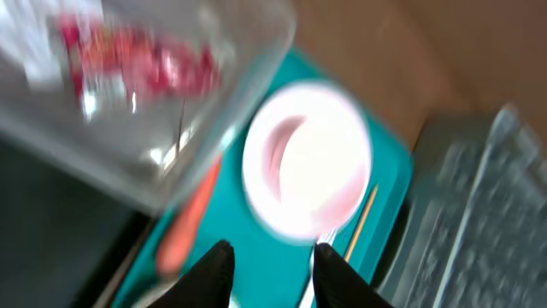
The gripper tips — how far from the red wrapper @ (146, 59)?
0.218 m
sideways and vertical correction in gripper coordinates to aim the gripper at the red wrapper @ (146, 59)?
0.111 m to the left, then 0.041 m up
